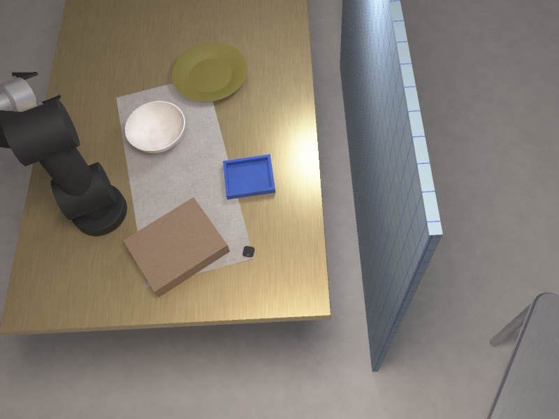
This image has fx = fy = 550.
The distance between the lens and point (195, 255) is 1.28 m.
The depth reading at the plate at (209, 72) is 1.57 m.
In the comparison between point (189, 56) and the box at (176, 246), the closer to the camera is the box at (176, 246).
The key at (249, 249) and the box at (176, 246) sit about 0.17 m from each other.
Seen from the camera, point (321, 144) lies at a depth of 2.20 m.
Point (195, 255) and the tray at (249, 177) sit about 0.26 m from each other.
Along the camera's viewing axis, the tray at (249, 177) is 1.41 m out.
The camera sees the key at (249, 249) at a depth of 1.32 m.
